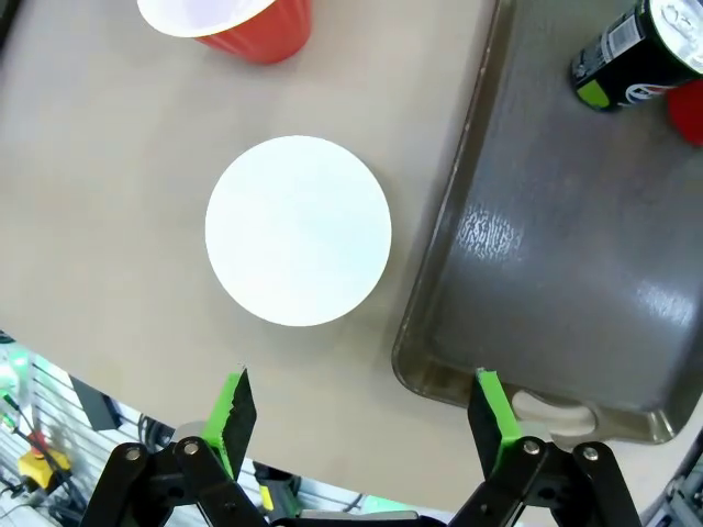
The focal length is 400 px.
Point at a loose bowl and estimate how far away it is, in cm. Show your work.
Position in the image: (298, 231)
Endpoints: (231, 164), (365, 298)
Size in the image = sqrt((365 - 231)**2 + (298 - 164)**2) = 190 px
Real size ~ 11.3 cm
Distance = focal length * real size / size in the image = 400 * 11.3 / 190 = 23.8 cm
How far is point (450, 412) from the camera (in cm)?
29.4
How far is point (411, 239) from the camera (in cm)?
27.2
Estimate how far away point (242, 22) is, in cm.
15.4
